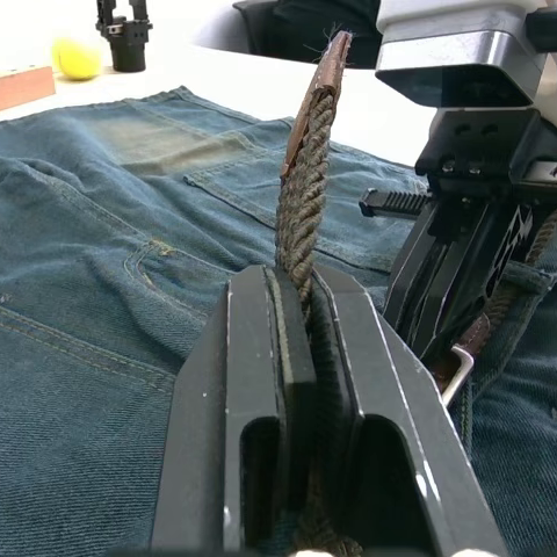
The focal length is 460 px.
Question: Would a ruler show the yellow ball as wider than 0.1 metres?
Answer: Nope

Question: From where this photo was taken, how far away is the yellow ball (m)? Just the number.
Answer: 0.619

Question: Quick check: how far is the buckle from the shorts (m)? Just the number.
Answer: 0.181

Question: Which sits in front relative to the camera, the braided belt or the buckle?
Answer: braided belt

